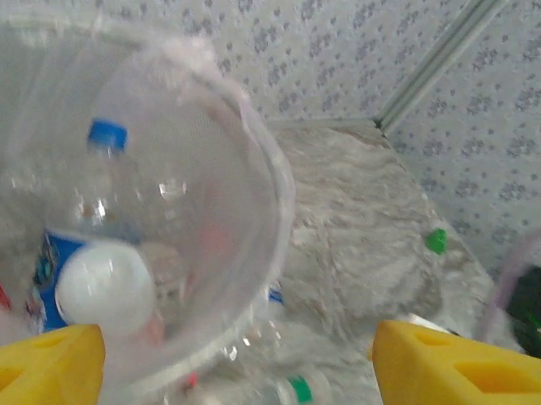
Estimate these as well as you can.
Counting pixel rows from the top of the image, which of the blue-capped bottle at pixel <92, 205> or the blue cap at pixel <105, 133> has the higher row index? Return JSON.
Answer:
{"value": "the blue-capped bottle"}
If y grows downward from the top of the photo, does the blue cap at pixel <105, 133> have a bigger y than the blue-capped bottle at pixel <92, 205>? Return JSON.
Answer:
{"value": "no"}
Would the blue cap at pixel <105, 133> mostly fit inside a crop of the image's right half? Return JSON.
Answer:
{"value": "no"}
